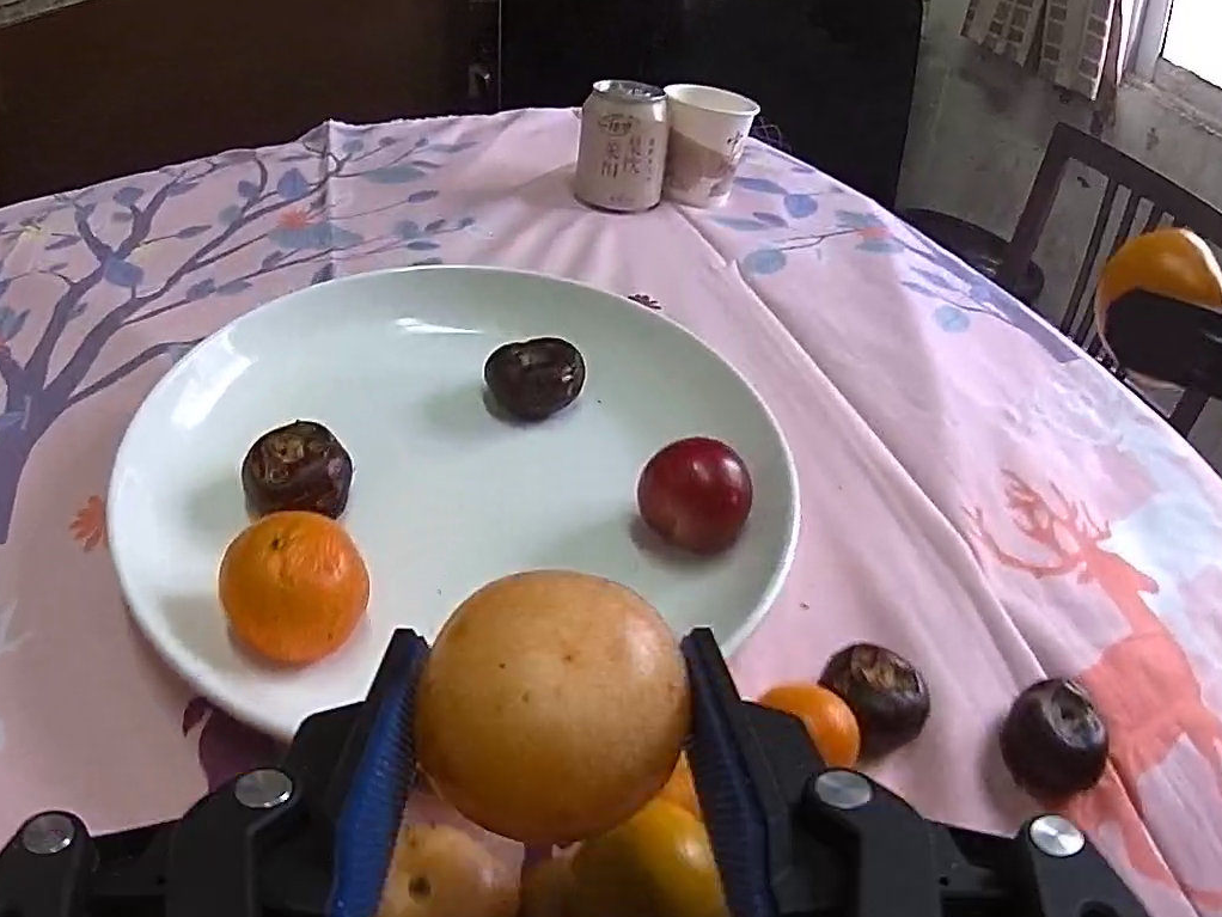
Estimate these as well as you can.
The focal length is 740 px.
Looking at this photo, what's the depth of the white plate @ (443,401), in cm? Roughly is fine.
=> Close to 33 cm.
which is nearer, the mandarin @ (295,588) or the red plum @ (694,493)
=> The mandarin is in front.
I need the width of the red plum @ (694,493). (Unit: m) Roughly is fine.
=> I'd say 0.04 m.
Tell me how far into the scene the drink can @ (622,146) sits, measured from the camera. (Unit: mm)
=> Roughly 485 mm.
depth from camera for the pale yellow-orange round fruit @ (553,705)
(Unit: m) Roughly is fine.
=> I'd estimate 0.10 m.
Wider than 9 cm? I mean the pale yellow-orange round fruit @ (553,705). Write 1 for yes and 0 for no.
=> 0
